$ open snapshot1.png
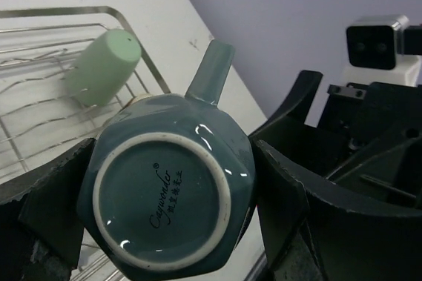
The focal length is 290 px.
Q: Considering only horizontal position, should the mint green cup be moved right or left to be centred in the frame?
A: Right
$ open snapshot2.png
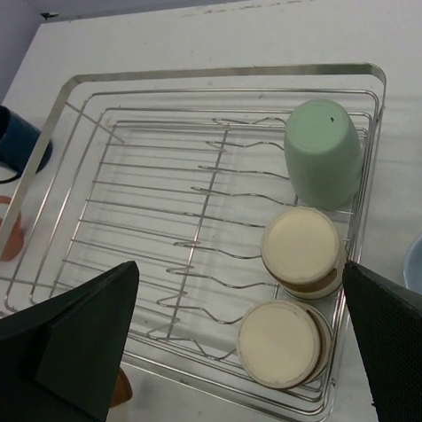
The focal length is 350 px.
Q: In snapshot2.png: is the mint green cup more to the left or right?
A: Right
